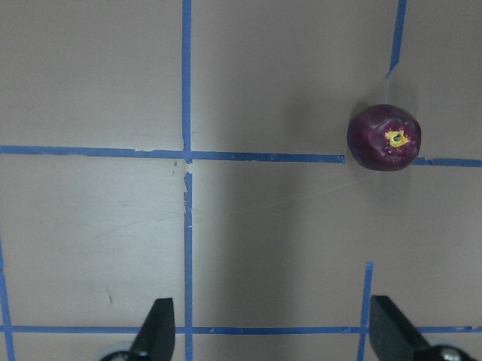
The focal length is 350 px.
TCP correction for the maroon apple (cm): right 13.0; up 8.3
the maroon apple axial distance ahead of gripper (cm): 20.7
